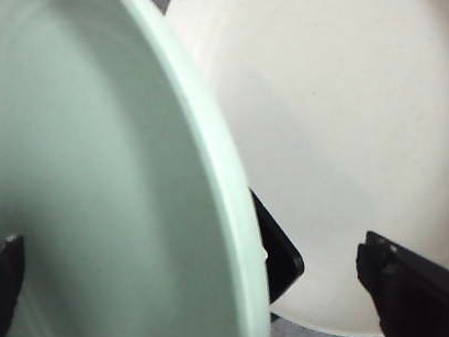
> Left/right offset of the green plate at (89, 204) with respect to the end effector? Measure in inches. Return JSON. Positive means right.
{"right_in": -1.4}
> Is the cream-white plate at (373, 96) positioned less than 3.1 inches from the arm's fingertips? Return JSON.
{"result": false}
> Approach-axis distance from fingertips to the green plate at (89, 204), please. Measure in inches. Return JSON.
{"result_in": 1.6}
